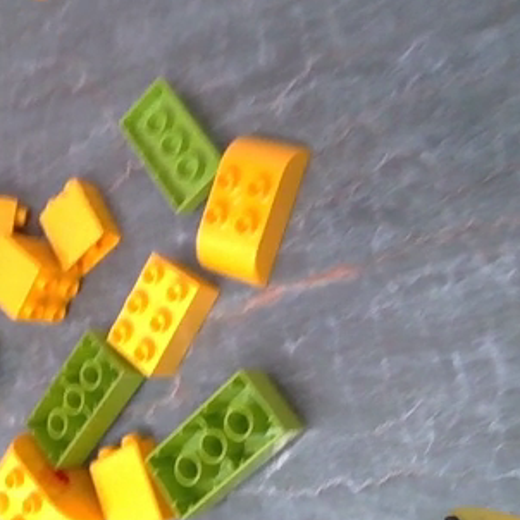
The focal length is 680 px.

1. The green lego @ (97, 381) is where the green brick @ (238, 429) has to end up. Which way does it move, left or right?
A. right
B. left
B.
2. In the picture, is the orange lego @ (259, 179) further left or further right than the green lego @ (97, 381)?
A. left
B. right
B.
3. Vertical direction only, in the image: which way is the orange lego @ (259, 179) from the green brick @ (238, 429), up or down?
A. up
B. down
A.
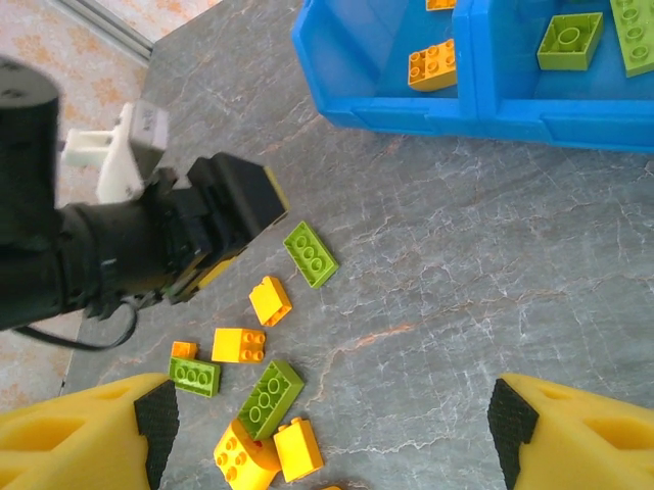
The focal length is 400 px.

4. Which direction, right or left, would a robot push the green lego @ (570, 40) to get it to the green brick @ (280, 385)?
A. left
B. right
A.
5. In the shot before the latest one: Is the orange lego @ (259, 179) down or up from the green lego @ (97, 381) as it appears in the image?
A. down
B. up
B.
